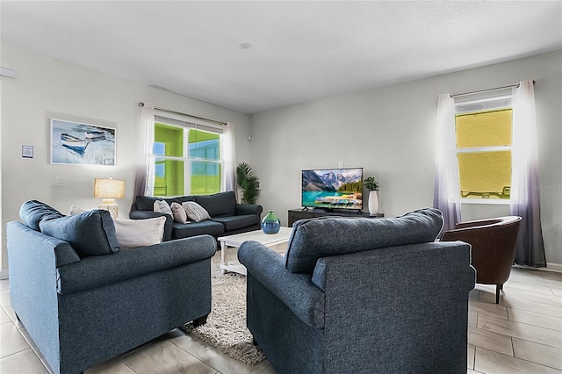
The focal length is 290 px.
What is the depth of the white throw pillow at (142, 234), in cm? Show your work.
Edge pixels: (115, 233), (164, 231)
Physical size ≈ 29.7 cm
Size in the image = sqrt((164 - 115)^2 + (233 - 231)^2) = 49 px
Depth = focal length * physical size / size in the image = 290 * 29.7 / 49 = 175.8 cm
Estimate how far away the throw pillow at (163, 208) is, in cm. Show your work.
Edge pixels: (153, 205), (172, 212)
Physical size ≈ 30.2 cm
Size in the image = sqrt((172 - 153)^2 + (212 - 205)^2) = 20 px
Depth = focal length * physical size / size in the image = 290 * 30.2 / 20 = 437.9 cm
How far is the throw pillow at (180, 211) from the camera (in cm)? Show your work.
Edge pixels: (176, 202), (182, 223)
Physical size ≈ 32.8 cm
Size in the image = sqrt((182 - 176)^2 + (223 - 202)^2) = 22 px
Depth = focal length * physical size / size in the image = 290 * 32.8 / 22 = 432.4 cm
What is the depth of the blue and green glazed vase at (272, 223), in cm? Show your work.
Edge pixels: (271, 210), (271, 234)
Physical size ≈ 28.0 cm
Size in the image = 234 - 210 = 24 px
Depth = focal length * physical size / size in the image = 290 * 28.0 / 24 = 338.3 cm
